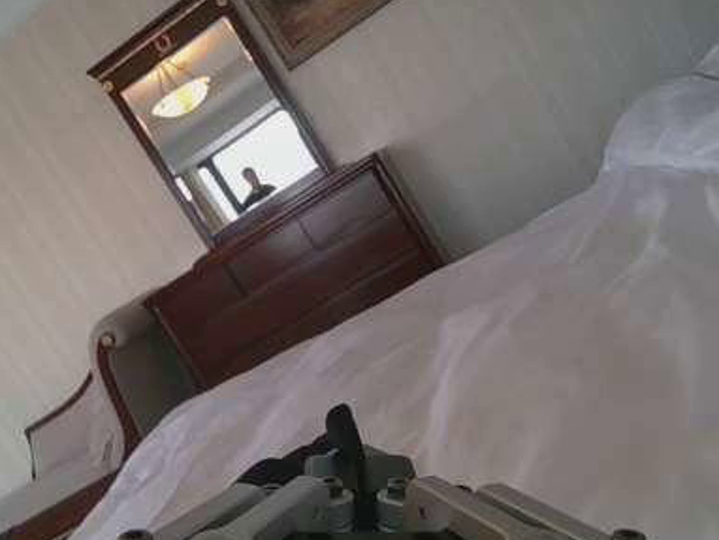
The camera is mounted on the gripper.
Query: Let me know the depth of point (x=305, y=226). Report lengths in feet.
Result: 9.7 feet
Query: depth from camera for point (x=194, y=53)
Report lengths in feet.
Result: 10.8 feet
Query: Depth reading at point (x=224, y=270), in feet?
Result: 9.9 feet
Query: Please tell me the depth of point (x=326, y=68) as seen from the camera. Report lengths in feet.
Result: 10.8 feet
Query: I'm wondering how far point (x=305, y=226) is from point (x=89, y=266). Report lengths in feet.
Result: 4.2 feet
Query: Estimate the true distance between point (x=655, y=243) and point (x=224, y=270). Report lengths in feet.
Result: 7.9 feet
Query: which is deeper point (x=655, y=243) or point (x=452, y=234)
Result: point (x=452, y=234)
Query: depth of point (x=89, y=266)
Report lengths in feet.
Result: 11.7 feet
